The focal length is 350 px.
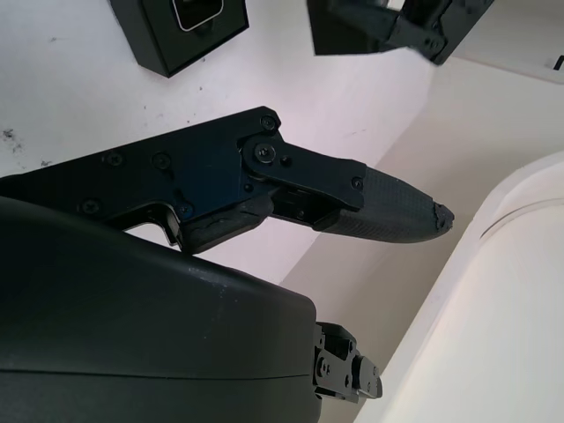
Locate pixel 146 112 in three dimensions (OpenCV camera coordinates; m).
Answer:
(-0.115, -0.081, 0.278)

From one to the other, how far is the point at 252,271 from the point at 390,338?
0.453 m

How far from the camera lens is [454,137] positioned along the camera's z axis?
45.42 inches

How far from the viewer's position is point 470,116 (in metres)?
1.198

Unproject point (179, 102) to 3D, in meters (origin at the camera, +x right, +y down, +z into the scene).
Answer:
(-0.095, -0.095, 0.298)

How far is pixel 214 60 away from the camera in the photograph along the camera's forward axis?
305 millimetres

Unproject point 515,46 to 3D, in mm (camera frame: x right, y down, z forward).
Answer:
(925, -681, 1405)

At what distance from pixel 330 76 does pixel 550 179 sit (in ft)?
2.370

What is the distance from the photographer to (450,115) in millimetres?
1218

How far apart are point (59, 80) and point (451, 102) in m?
1.311

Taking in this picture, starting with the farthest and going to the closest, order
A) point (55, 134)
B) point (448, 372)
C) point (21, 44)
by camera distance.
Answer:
1. point (448, 372)
2. point (55, 134)
3. point (21, 44)

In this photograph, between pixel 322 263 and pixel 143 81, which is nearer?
pixel 143 81

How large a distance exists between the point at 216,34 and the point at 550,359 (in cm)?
83.4

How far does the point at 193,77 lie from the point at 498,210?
0.748m

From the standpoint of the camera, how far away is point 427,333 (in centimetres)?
60.6

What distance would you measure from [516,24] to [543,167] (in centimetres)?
105.8

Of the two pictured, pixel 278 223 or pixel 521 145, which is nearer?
pixel 278 223

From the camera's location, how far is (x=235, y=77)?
1.100 ft

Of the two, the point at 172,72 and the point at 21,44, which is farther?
the point at 172,72

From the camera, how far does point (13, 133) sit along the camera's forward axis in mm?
213

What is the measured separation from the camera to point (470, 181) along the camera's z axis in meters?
1.046

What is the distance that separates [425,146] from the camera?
1149 millimetres

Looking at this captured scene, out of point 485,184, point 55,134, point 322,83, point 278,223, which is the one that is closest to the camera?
point 55,134
